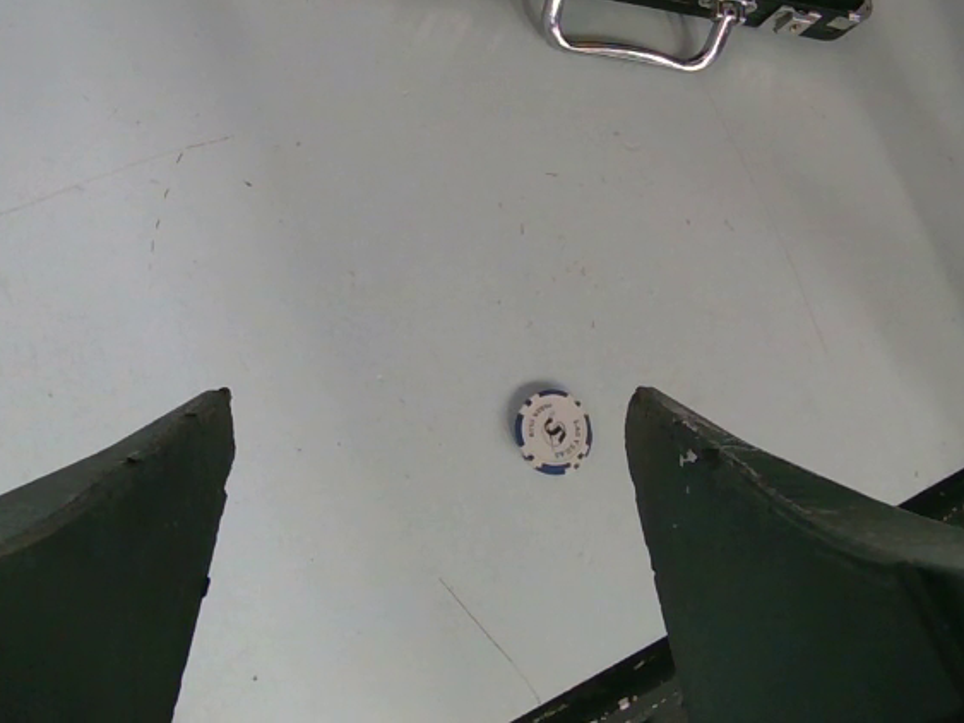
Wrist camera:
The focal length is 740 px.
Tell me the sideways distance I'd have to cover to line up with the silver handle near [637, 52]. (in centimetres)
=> 11.9 centimetres to the right.
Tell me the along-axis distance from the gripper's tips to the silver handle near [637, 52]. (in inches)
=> 12.0 inches.
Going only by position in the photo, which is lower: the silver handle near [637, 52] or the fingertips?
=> The fingertips.
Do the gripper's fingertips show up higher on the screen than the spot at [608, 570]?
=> Yes.
